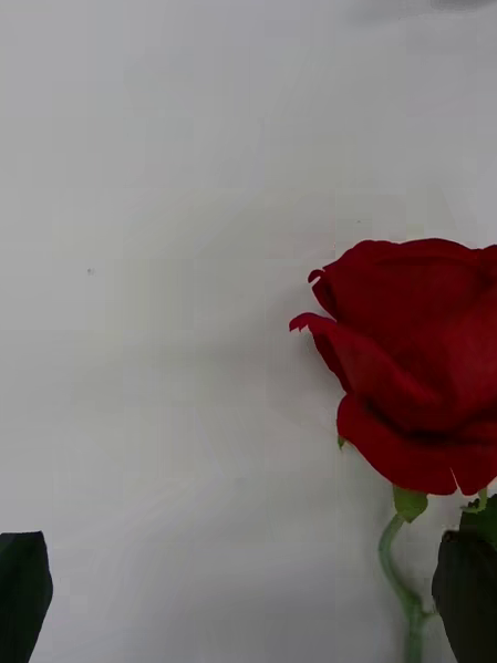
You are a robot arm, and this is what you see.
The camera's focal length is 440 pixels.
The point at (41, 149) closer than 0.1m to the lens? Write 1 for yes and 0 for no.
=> 0
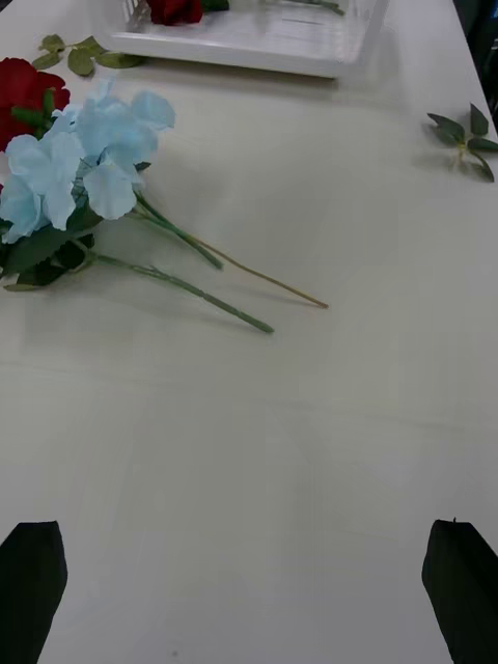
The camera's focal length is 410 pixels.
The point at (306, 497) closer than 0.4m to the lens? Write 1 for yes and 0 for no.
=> 1
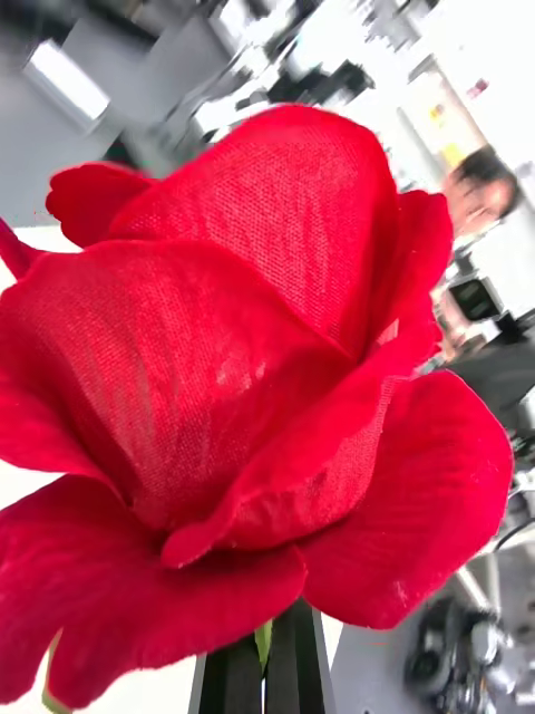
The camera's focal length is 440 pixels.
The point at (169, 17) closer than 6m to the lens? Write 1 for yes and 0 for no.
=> 1
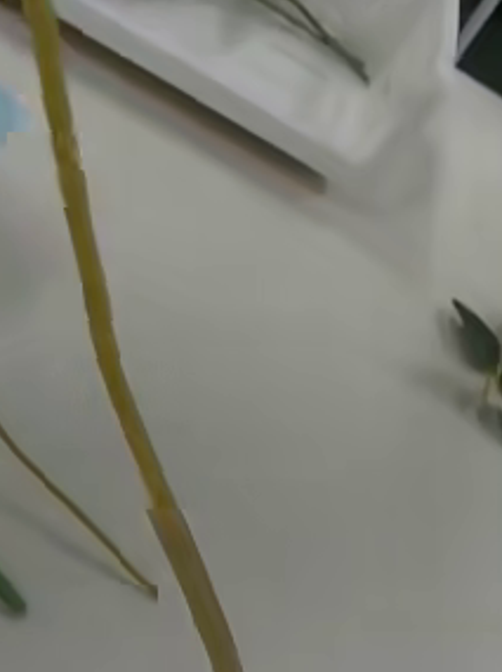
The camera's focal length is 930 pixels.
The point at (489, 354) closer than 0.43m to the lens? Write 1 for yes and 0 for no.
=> 0
